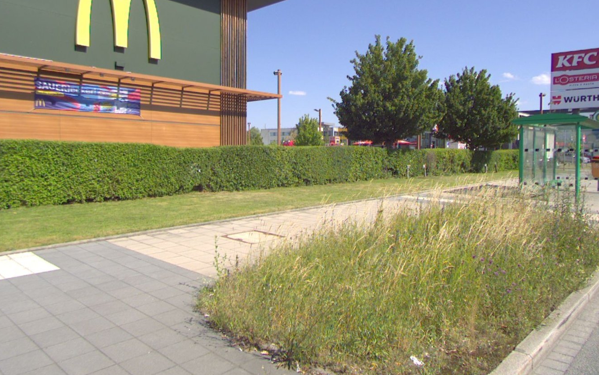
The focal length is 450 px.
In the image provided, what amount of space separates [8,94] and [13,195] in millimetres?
6650

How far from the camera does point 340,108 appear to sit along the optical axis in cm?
2129

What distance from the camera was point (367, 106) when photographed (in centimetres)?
2040

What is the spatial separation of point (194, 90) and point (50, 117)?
6.24 metres

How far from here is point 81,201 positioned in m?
10.4

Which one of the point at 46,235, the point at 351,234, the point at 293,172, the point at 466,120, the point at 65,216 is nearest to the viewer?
the point at 351,234

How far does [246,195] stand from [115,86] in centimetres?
816

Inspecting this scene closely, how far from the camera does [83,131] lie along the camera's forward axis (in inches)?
631

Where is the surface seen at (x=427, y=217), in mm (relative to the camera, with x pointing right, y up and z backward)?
(2032, -458, -7241)

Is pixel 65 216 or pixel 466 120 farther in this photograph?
pixel 466 120

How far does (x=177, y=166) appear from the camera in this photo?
481 inches

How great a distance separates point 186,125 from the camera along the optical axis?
19.3m

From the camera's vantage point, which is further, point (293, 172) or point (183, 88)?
point (183, 88)

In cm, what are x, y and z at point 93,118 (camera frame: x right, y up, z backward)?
(-775, 250, -1625)

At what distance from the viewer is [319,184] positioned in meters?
16.7

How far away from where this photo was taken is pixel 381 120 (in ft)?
67.3

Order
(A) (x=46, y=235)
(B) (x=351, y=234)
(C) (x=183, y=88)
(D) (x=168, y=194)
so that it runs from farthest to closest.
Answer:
(C) (x=183, y=88), (D) (x=168, y=194), (A) (x=46, y=235), (B) (x=351, y=234)

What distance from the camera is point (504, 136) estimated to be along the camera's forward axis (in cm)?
2743

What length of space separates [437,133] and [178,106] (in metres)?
18.1

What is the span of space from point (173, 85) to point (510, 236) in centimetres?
1589

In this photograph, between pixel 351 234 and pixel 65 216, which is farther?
pixel 65 216

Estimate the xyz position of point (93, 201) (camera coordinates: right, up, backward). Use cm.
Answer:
(-507, -32, -1072)

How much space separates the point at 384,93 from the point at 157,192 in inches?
513
